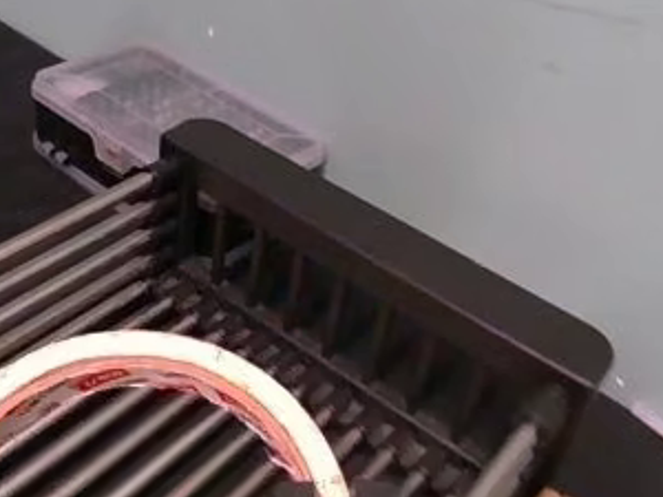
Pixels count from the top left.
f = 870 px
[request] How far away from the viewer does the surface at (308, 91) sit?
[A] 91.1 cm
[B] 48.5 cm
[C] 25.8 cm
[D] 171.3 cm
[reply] B
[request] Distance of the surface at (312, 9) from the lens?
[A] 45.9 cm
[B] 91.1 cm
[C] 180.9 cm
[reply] A
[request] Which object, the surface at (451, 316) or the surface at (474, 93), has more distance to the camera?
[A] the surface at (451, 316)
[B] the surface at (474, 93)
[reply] B
